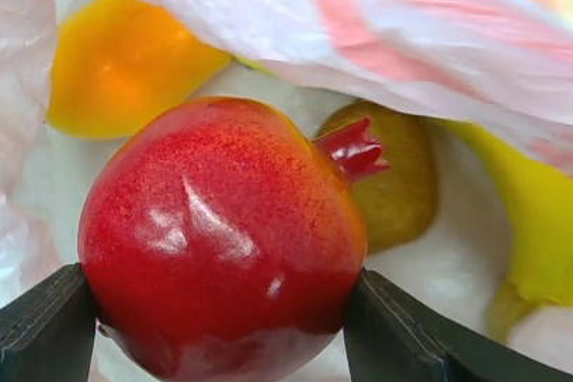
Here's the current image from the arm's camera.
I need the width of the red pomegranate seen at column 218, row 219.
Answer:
2.6 in
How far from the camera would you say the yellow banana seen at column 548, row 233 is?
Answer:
8.2 in
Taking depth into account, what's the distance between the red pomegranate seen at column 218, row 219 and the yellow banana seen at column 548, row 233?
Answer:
6.2 in
